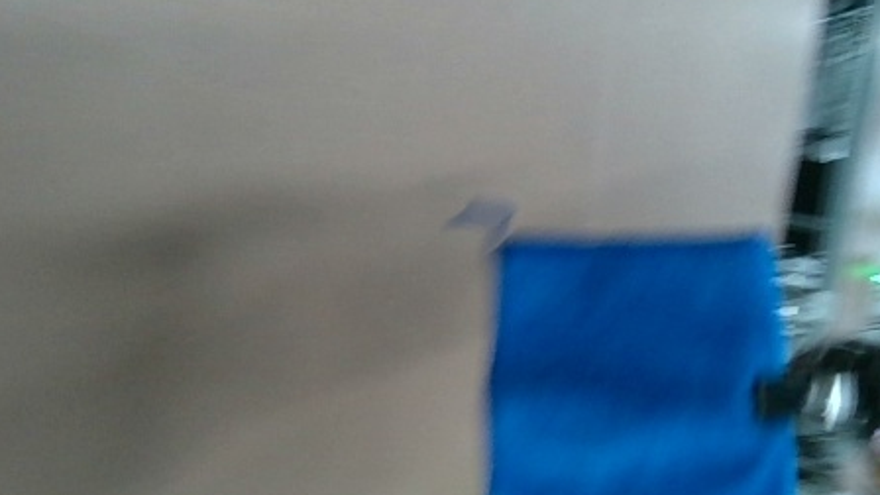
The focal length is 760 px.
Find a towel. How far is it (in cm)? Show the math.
Position in the image: (639, 384)
Opposite edges: (488, 396), (755, 396)
Size in pixels = 755 − 488 = 267 px
True size ≈ 12.9 cm
Distance = focal length × true size ÷ size in pixels = 760 × 12.9 ÷ 267 = 36.7 cm
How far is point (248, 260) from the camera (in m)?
0.507
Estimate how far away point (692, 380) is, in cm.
36.8
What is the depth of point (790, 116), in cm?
138.8
